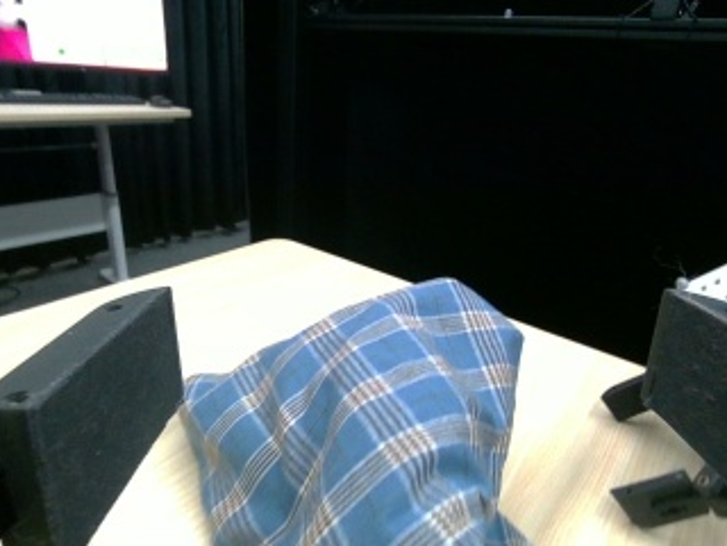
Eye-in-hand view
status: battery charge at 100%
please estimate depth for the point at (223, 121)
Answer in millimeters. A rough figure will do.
About 2525 millimetres from the camera.

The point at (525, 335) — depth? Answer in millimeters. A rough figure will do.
Approximately 459 millimetres.

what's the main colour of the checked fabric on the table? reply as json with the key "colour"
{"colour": "blue"}

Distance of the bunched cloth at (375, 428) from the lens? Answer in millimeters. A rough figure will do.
Close to 187 millimetres.

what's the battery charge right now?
the battery charge is at 100%.

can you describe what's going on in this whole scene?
a crumpled blue plaid cloth sits on a light wooden table, with dark gripper parts showing at the left and right edges. behind it are black curtains or panels, and at the upper left there's another desk with a screen, a keyboard and a mouse.

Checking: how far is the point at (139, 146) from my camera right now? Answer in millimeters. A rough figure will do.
2258 millimetres, roughly.

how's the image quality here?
a bit soft and grainy, with an overexposed screen

